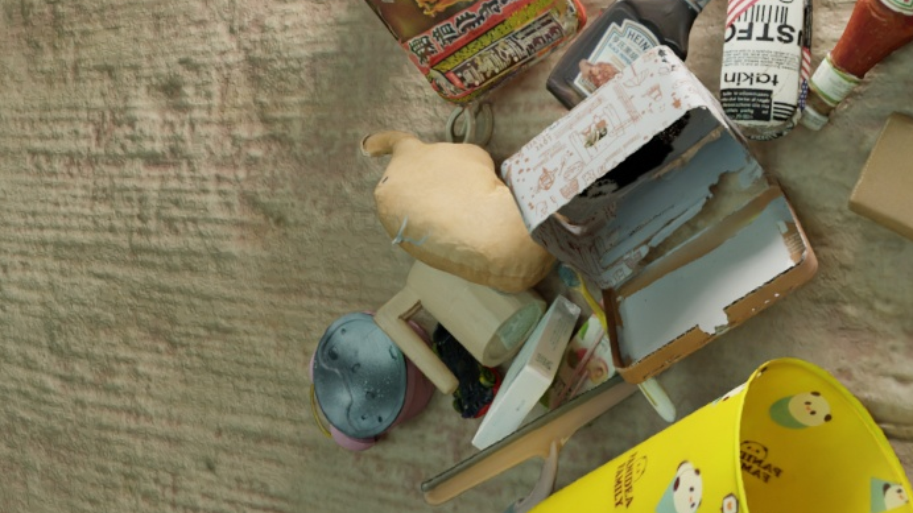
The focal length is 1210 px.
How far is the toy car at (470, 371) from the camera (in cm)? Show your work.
Endpoints: (431, 335), (498, 387)
True size: about 7.9 cm
Size in the image = sqrt((498 - 431)^2 + (387 - 335)^2) = 85 px
Depth = focal length * true size / size in the image = 1210 * 7.9 / 85 = 112.5 cm
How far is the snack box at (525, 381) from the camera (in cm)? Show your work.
Endpoints: (570, 301), (480, 450)
True size: about 14.7 cm
Size in the image = sqrt((570 - 480)^2 + (450 - 301)^2) = 174 px
Depth = focal length * true size / size in the image = 1210 * 14.7 / 174 = 102.2 cm
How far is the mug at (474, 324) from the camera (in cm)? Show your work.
Endpoints: (409, 271), (516, 353)
True size: about 12.2 cm
Size in the image = sqrt((516 - 409)^2 + (353 - 271)^2) = 135 px
Depth = focal length * true size / size in the image = 1210 * 12.2 / 135 = 109.3 cm
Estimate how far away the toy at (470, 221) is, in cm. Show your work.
Endpoints: (403, 131), (502, 291)
True size: about 16.7 cm
Size in the image = sqrt((502 - 403)^2 + (291 - 131)^2) = 188 px
Depth = focal length * true size / size in the image = 1210 * 16.7 / 188 = 107.5 cm
